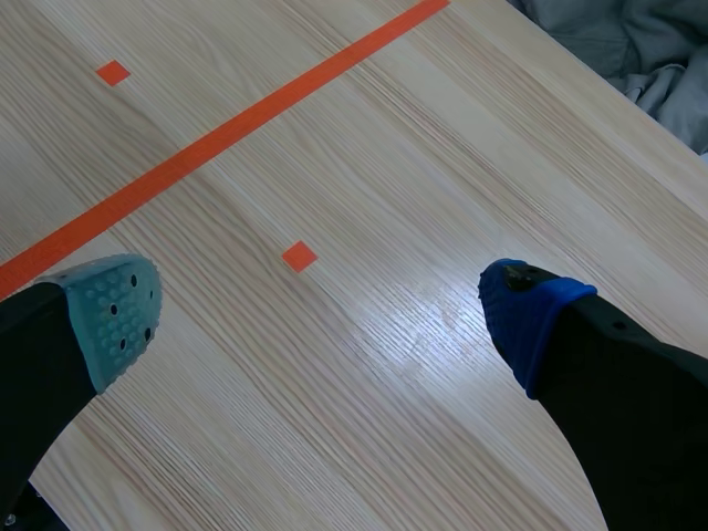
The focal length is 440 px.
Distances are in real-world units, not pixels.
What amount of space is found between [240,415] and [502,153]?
0.981ft

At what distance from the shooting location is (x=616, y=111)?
42.7 centimetres

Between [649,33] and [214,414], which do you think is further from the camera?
[649,33]

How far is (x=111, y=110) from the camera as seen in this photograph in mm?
312

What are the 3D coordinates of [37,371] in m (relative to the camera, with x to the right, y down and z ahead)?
(-0.057, 0.019, 0.075)

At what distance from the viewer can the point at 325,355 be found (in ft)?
0.973

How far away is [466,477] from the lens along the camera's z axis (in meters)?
0.294

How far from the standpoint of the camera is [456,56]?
40.0 centimetres

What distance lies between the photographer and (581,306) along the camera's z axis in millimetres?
82

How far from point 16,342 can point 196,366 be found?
21.7cm

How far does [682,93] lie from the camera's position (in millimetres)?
566

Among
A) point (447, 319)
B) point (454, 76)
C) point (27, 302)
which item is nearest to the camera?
point (27, 302)

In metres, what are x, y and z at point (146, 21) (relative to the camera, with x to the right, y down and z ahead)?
(-0.170, -0.192, 0.339)

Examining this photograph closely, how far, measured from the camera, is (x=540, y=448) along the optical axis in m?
0.312

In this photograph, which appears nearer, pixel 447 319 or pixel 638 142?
pixel 447 319

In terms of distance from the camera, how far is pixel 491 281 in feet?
0.351

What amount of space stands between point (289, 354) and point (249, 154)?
0.499ft

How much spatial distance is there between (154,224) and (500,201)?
27.0 cm

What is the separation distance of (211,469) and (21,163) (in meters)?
0.239

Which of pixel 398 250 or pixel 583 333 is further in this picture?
pixel 398 250

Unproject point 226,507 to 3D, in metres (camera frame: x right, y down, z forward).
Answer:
(-0.081, 0.146, 0.256)

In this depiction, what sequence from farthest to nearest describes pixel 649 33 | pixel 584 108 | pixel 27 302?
pixel 649 33 → pixel 584 108 → pixel 27 302

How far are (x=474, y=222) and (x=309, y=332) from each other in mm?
161
